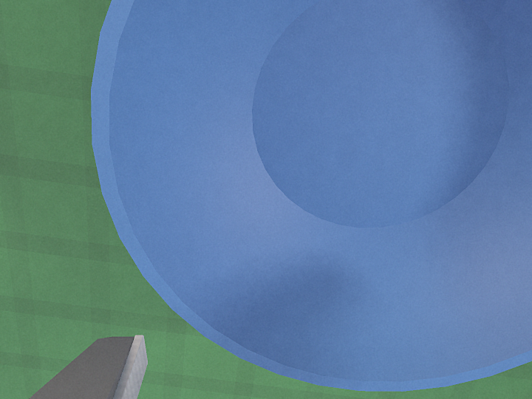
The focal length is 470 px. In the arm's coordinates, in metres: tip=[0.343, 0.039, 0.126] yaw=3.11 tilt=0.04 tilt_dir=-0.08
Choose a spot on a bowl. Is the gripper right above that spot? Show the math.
Bowl: pixel (327, 179)
Spot straight below the gripper: (337, 232)
Error right in the image ≈ -0.002 m
Error up in the image ≈ 0.014 m
Image right, in the arm's axes = (cos(yaw), sin(yaw)) = (cos(3.11), sin(3.11)) = (-1.000, 0.032)
Image up, in the arm's axes = (-sin(yaw), cos(yaw)) = (-0.032, -1.000)
Move = error right × image right + error up × image up = -0.002 × (-1.000, 0.032) + 0.014 × (-0.032, -1.000) = (0.002, -0.014) m
Goal = tip + move = (0.343, 0.039) + (0.002, -0.014) = (0.345, 0.025) m
Length of the move = √(0.002² + (-0.014)²) = 0.014 m
Lined up (within 0.02 m)? 0.014 < 0.02, so yes
